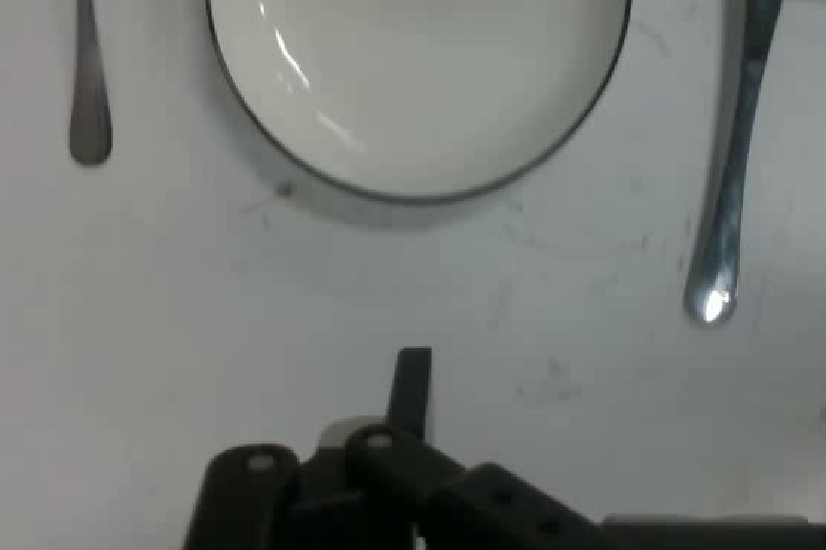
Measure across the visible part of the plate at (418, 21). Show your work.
Physical span ≈ 18.3 cm
Opposite edges: (211, 29), (626, 29)
Span in the image = 626 − 211 = 415 px
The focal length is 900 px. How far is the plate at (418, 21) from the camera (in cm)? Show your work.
Distance from the camera = focal length × physical span / span in the image = 900 × 18.3 / 415 = 39.7 cm
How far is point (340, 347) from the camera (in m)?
0.439
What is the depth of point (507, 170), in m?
0.410
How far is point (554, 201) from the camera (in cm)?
42.8
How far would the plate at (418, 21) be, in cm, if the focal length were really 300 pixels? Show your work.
Distance from the camera = focal length × physical span / span in the image = 300 × 18.3 / 415 = 13.2 cm
